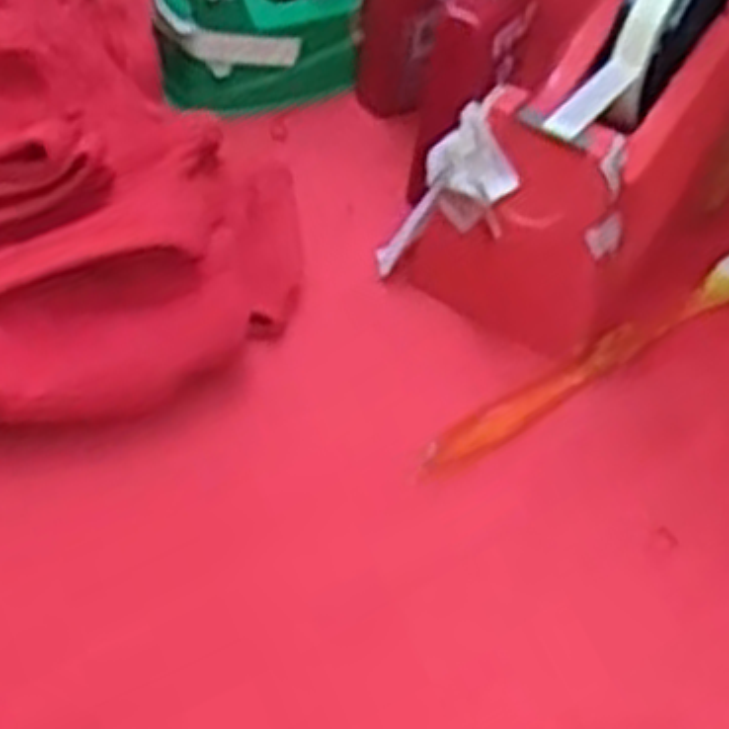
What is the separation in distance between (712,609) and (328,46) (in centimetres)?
30.4

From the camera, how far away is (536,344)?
600 mm

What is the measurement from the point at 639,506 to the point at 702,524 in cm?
2.3

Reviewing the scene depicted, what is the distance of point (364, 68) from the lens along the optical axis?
27.25 inches

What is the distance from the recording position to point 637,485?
0.570m

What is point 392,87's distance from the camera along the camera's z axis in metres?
0.690

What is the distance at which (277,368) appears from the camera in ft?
1.905

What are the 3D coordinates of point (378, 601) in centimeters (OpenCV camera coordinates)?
(0.4, 7.6, 50.9)

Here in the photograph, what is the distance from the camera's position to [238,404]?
22.13 inches

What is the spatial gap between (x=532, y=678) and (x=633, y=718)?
0.108 feet

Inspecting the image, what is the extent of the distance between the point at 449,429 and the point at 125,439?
11.8cm

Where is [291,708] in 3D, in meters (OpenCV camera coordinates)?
(-0.022, 0.103, 0.474)

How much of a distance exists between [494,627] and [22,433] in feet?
0.567

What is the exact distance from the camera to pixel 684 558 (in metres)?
0.555

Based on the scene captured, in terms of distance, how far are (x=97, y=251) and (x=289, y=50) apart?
0.187m

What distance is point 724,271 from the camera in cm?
63.8

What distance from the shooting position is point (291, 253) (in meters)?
0.610

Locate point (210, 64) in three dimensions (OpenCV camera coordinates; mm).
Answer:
(-67, -131, 666)
